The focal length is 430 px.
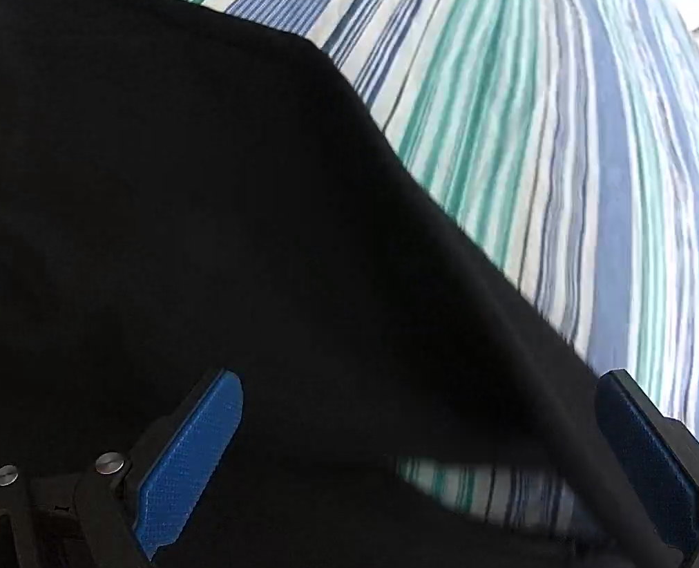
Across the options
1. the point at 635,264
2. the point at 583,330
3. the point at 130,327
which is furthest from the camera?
the point at 635,264

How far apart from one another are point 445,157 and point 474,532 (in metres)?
0.222

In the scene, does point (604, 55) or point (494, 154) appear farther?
point (604, 55)

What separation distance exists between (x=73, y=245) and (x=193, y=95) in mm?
95

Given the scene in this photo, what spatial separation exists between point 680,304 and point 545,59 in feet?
0.946

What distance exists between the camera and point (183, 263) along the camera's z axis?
0.172 metres

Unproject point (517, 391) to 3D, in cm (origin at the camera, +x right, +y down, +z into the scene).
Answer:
(8.6, 5.8, 20.4)

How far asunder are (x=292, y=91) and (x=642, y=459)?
8.83 inches

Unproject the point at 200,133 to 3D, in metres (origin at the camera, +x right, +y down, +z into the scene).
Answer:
(-0.074, -0.070, 0.187)

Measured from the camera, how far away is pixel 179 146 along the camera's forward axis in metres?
0.181

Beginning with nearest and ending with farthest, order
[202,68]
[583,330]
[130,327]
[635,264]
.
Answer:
[130,327] < [202,68] < [583,330] < [635,264]

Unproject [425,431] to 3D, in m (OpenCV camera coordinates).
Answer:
(0.034, 0.072, 0.194)

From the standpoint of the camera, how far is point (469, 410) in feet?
0.666

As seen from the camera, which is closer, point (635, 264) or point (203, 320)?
point (203, 320)

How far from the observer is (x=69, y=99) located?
0.158 m

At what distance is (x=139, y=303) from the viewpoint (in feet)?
0.524

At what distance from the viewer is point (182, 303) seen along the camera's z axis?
16.8 cm

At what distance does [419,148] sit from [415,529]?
0.700 feet

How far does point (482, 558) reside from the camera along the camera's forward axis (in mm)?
183

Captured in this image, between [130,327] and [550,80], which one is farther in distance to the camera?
[550,80]

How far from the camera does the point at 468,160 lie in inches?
10.40

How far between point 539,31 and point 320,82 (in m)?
0.291

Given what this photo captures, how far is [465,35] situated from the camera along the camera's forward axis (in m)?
0.297
